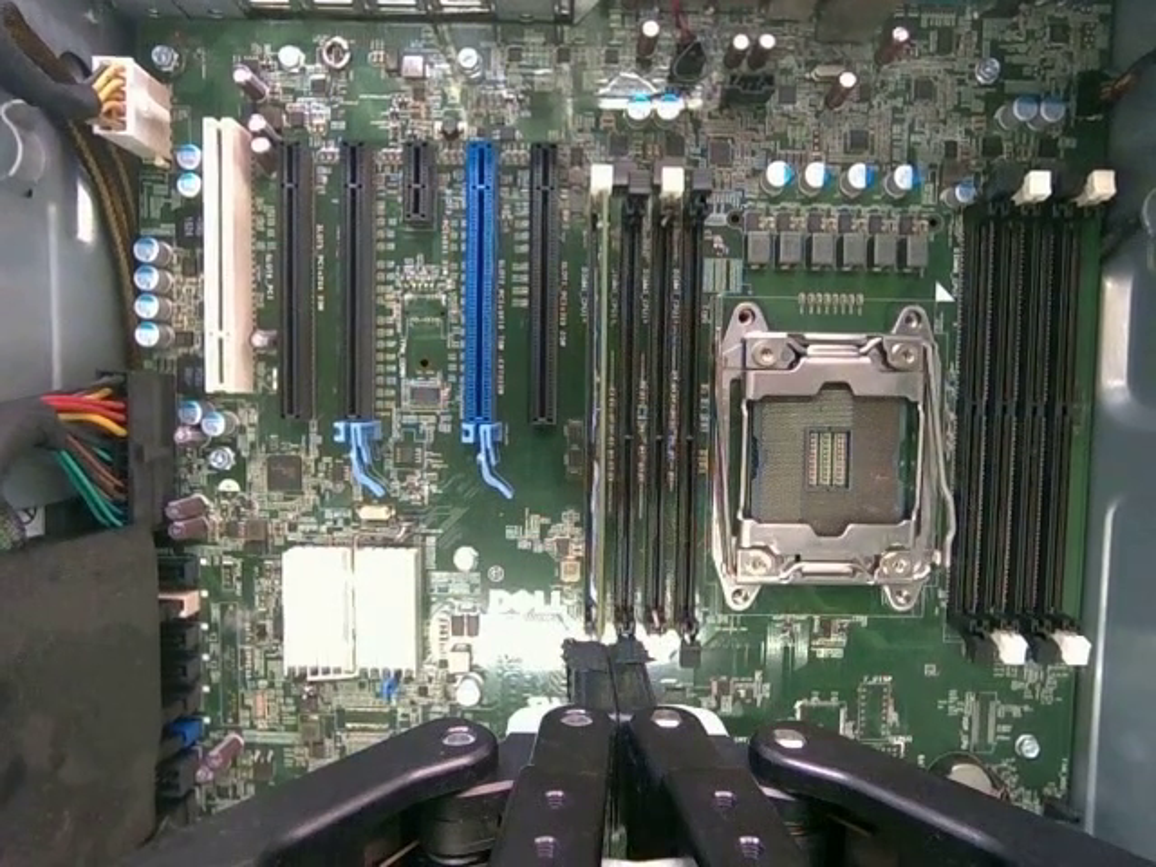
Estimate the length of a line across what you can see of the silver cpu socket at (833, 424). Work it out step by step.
Actual span: about 8.3 cm
Edge pixels: (833, 335), (833, 584)
Span in pixels = 584 - 335 = 249 px
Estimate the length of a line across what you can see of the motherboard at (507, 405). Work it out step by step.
Actual span: about 30.3 cm
Edge pixels: (181, 406), (1090, 404)
Span in pixels = sqrt((1090 - 181)^2 + (406 - 404)^2) = 909 px
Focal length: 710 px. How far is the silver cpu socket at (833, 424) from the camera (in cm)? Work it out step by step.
Depth = focal length * actual span / span in pixels = 710 * 8.3 / 249 = 23.7 cm
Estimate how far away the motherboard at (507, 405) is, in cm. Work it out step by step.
Depth = focal length * actual span / span in pixels = 710 * 30.3 / 909 = 23.7 cm
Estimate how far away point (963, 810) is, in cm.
8.4
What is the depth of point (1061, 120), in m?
0.231
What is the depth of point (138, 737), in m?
0.209
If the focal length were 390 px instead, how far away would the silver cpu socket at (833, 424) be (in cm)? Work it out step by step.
Depth = focal length * actual span / span in pixels = 390 * 8.3 / 249 = 13.0 cm
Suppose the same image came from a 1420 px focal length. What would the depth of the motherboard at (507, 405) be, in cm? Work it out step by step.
Depth = focal length * actual span / span in pixels = 1420 * 30.3 / 909 = 47.3 cm
